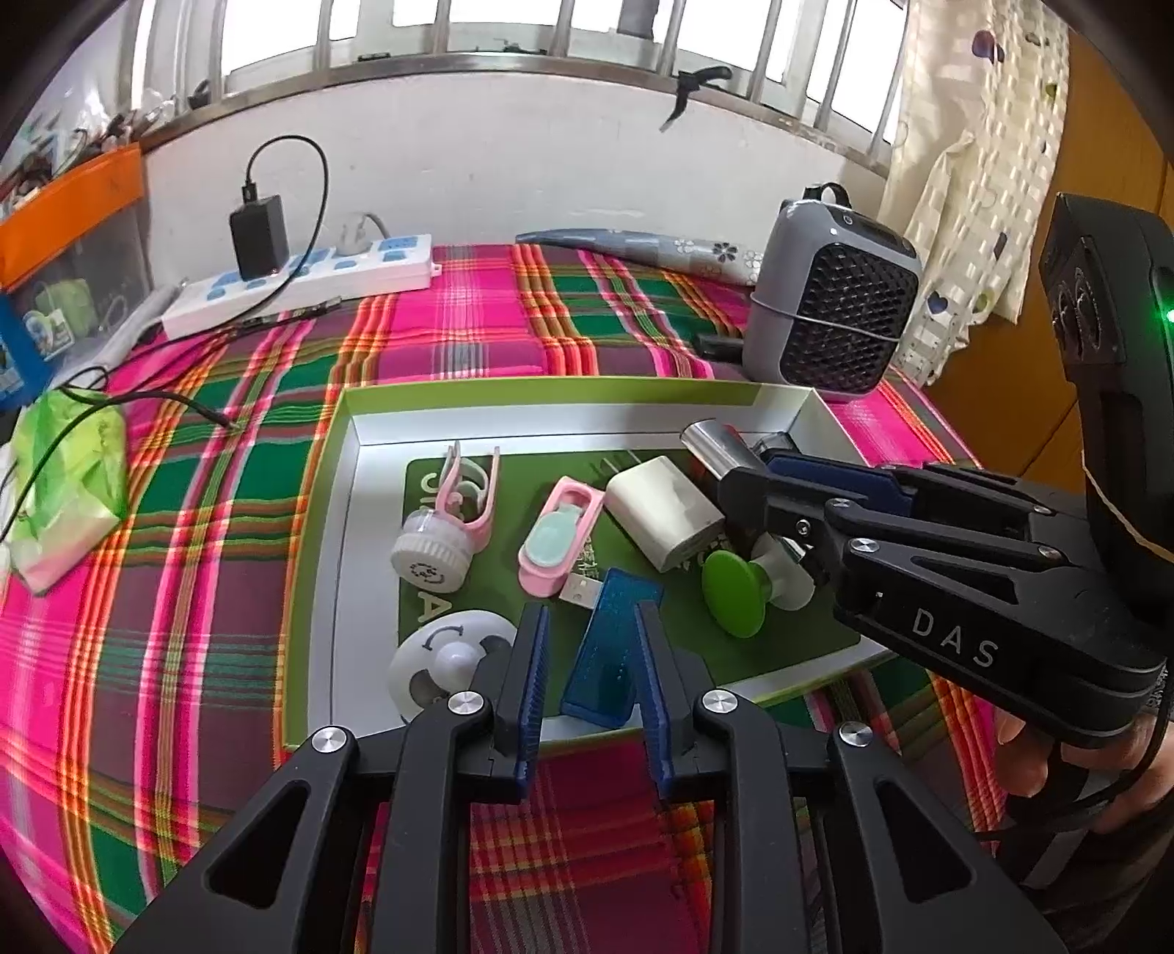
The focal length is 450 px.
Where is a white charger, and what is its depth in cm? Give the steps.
Position in the image: (650, 498)
Opposite edges: (630, 536), (693, 484)
Apparent size = sqrt((693 - 630)^2 + (536 - 484)^2) = 82 px
Actual size: about 3.3 cm
Depth = focal length * actual size / apparent size = 450 * 3.3 / 82 = 18.1 cm
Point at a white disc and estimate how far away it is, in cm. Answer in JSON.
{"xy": [434, 664], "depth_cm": 11.9}
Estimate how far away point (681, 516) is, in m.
0.17
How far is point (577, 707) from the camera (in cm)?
12.1
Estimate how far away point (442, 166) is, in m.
0.40
